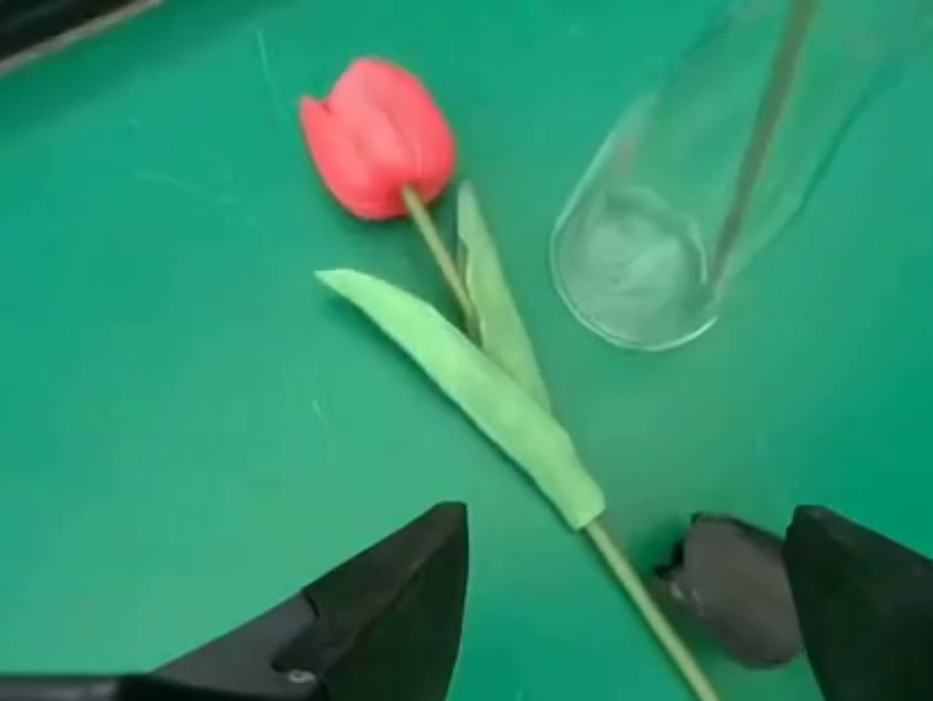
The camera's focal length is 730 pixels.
<question>What planar nudge makes the fingers point straight at the red tulip?
(A) left by 5.8 centimeters, down by 6.1 centimeters
(B) right by 5.8 centimeters, down by 6.1 centimeters
(C) right by 5.8 centimeters, up by 6.1 centimeters
(D) left by 5.8 centimeters, up by 6.1 centimeters</question>
<answer>D</answer>
<question>In the left-right direction, how far is the leaf located at (505, 413) from the fingers?
(A) left by 2.0 centimeters
(B) right by 2.0 centimeters</question>
<answer>A</answer>
<question>Horizontal alignment with the tulip stem located at (406, 190) requires moving which way, left or right?
(A) left
(B) right</question>
<answer>A</answer>
